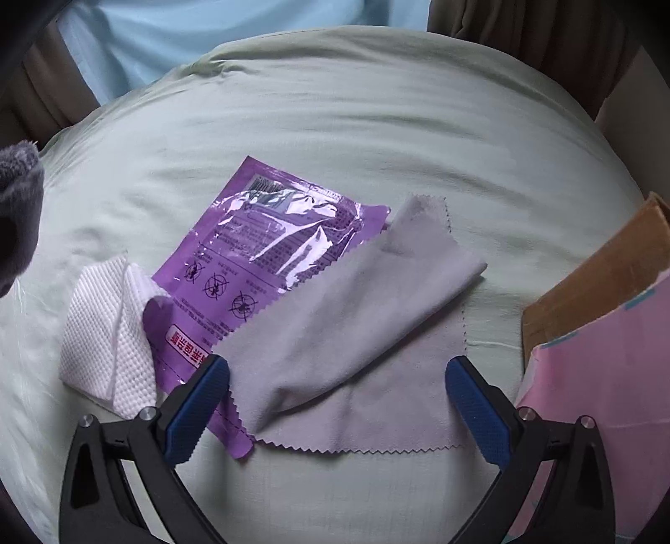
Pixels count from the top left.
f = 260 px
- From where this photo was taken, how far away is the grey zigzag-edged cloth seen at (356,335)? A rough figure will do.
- Somewhere near 12 centimeters.
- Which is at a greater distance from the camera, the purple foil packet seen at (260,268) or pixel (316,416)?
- the purple foil packet seen at (260,268)
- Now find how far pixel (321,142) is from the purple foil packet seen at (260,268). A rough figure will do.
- Roughly 11 centimeters.
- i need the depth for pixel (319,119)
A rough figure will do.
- 19 centimeters, roughly.
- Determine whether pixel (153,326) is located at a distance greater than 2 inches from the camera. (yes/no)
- Yes
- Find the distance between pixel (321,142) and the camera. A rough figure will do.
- Its depth is about 18 centimeters.
